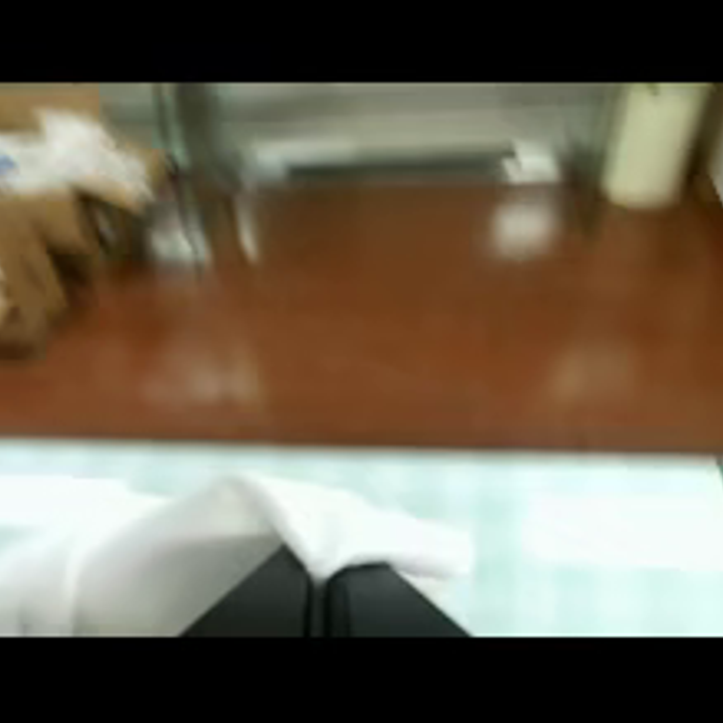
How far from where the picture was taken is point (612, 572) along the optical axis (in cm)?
74.6

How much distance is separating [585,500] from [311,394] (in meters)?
0.365

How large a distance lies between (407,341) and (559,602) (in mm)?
446

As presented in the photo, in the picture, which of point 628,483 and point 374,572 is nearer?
point 374,572

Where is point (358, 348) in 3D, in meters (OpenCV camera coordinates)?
(-0.005, -0.018, 1.058)

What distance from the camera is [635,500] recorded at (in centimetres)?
81.6

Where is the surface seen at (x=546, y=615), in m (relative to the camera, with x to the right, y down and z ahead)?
(0.173, 0.239, 0.711)

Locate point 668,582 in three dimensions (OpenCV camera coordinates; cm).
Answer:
(29.4, 21.3, 73.7)

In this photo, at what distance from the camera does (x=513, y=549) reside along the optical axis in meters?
0.770

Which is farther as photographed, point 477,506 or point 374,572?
point 477,506

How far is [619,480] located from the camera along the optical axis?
83.7 cm

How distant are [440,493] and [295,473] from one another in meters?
0.167

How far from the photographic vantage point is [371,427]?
941mm

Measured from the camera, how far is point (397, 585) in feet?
0.506

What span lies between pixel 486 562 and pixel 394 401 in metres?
0.274

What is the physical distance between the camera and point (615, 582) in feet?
2.416

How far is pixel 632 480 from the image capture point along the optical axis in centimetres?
83.7

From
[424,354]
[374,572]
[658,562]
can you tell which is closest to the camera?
[374,572]

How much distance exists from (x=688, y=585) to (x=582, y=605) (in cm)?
10.5

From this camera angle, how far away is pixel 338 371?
1.020 meters

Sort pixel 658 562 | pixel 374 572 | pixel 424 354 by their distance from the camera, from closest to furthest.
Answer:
pixel 374 572, pixel 658 562, pixel 424 354

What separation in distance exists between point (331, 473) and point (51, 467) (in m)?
0.345
